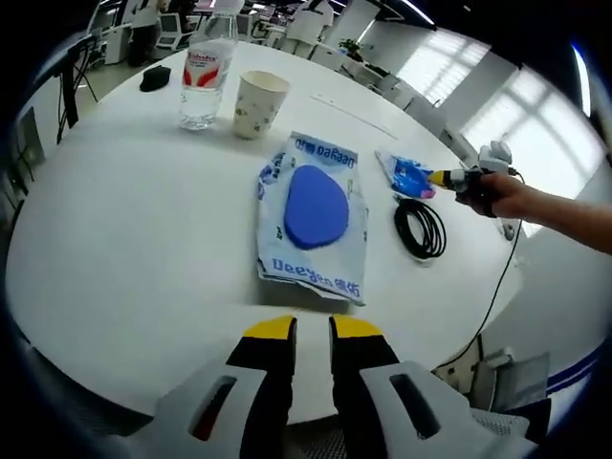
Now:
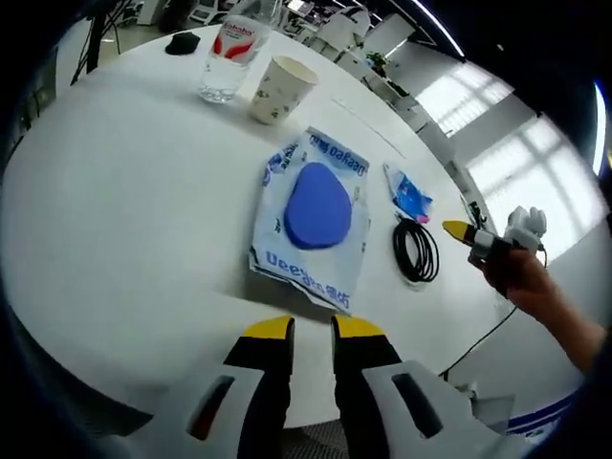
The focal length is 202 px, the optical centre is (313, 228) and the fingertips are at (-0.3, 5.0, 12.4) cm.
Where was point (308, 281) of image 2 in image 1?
[315, 279]
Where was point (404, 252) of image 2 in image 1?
[408, 232]
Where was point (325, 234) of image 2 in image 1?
[325, 231]
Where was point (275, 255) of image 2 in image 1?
[281, 261]
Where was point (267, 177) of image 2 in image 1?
[261, 190]
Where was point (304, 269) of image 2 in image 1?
[310, 268]
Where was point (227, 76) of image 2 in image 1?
[203, 103]
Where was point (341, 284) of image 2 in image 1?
[349, 275]
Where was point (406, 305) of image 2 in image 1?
[418, 283]
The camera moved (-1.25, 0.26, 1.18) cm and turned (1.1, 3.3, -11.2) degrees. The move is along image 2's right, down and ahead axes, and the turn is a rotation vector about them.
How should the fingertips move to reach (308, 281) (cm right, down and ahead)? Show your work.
Match in image 1: (315, 279)
Lens distortion: small
With the camera's turn undone = (315, 279) rotated by (-1.1, -3.3, 11.2) degrees = (293, 282)
Parallax in x = 293 − 308 = -15 px
Pixels from centre = 293 − 313 = -20 px
Depth = (focal length × move right − pixels from centre × move ahead) ÷ parallax = (202 × (-1.25) − (-20) × 1.18) ÷ (-15) = (-252.5 − (-23.6)) ÷ (-15) = -228.9 ÷ (-15) = 15.3 cm
Right of the camera = (x − centre x) × depth ÷ focal length = (308 − 313) × 15.3 ÷ 202 = -0.4 cm
Down from the camera = (y − centre y) × depth ÷ focal length = (281 − 228) × 15.3 ÷ 202 = 4.0 cm
Offset = (right, down, depth) − fingertips = (-0.4, 4.0, 15.3) − (-0.3, 5.0, 12.4) = (-0.1, -1.0, 2.9) cm
Is that point where the fingertips would close? no
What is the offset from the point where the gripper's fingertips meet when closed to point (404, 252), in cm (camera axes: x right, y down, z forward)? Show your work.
Match in image 1: (408, 232)
Lens distortion: small
With the camera's turn undone = (408, 232) rotated by (-1.1, -3.3, 11.2) degrees = (391, 253)
Parallax in x = 391 − 404 = -13 px
Pixels from centre = 391 − 313 = 78 px
Depth = (focal length × move right − pixels from centre × move ahead) ÷ parallax = (202 × (-1.25) − 78 × 1.18) ÷ (-13) = (-252.5 − 92.04) ÷ (-13) = -344.54 ÷ (-13) = 26.5 cm
Right of the camera ≈ 13.1 cm
Down from the camera ≈ 3.5 cm
Offset = (right, down, depth) − fingertips = (13.1, 3.5, 26.5) − (-0.3, 5.0, 12.4) = (13.4, -1.5, 14.1) cm
Is that point where the fingertips would close? no
